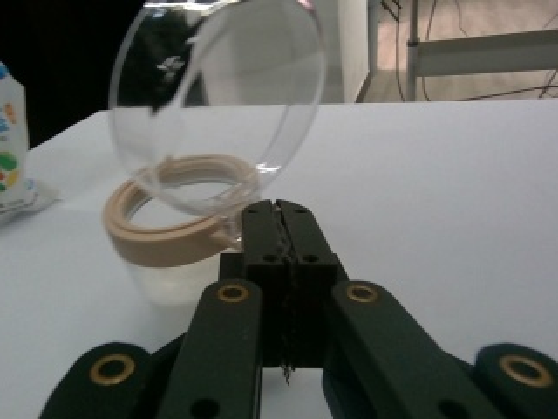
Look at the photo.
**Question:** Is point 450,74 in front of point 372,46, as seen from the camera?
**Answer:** Yes.

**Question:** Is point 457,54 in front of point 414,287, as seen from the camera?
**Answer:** No.

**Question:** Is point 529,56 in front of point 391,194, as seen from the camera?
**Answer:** No.

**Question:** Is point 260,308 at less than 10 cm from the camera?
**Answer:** Yes.

